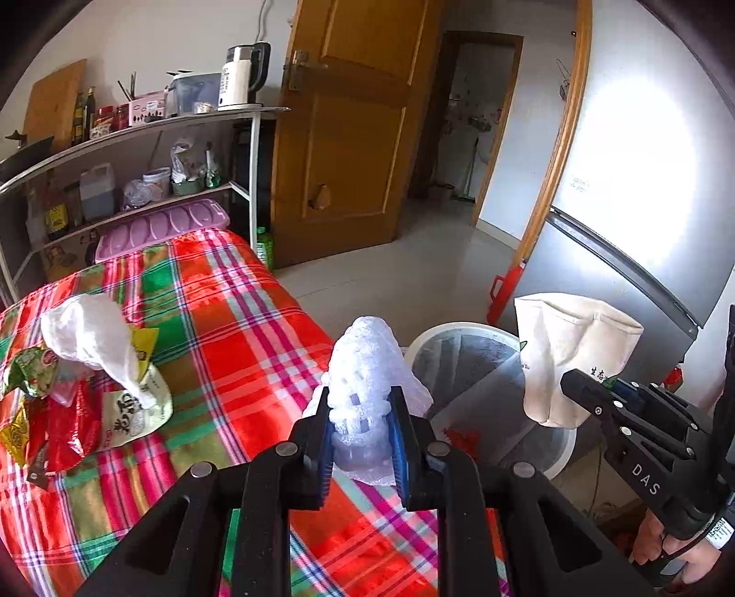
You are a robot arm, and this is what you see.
Prompt: Relative to the camera, is point x=503, y=395 farther off than point x=134, y=210?
Response: nope

Prompt: What's the distance to point x=551, y=227 from the camera position?
Response: 519mm

Prompt: How far away does point x=228, y=199 sit from the point where this was shot?
Response: 1135mm

Prompt: Is point x=410, y=460 further away from the camera than point x=527, y=437?
Response: nope

